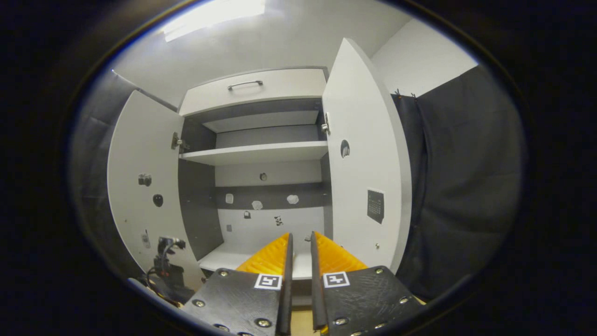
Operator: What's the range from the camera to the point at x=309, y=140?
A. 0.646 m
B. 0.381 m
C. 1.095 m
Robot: A
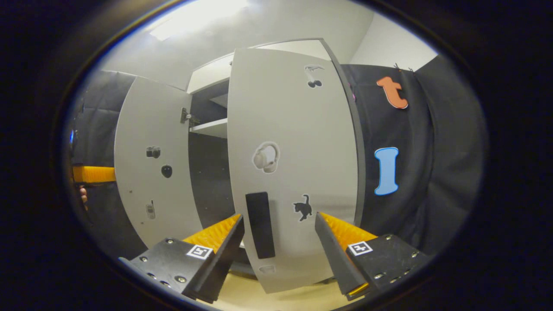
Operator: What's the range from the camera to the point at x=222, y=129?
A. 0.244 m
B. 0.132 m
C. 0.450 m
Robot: C
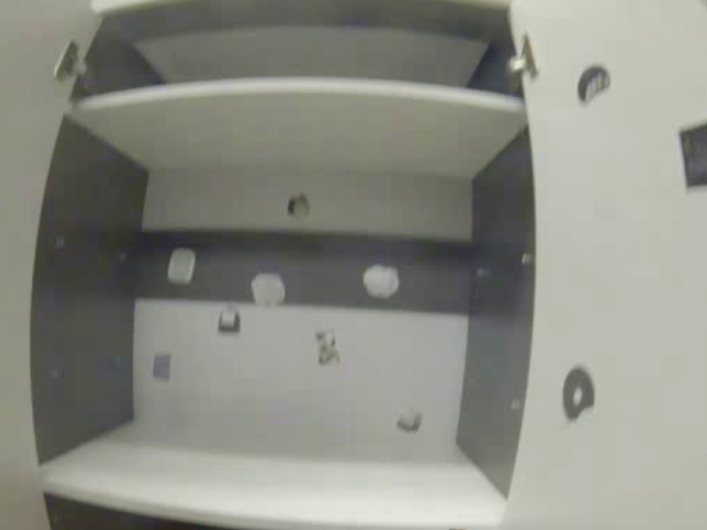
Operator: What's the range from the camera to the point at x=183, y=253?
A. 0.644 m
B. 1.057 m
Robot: A
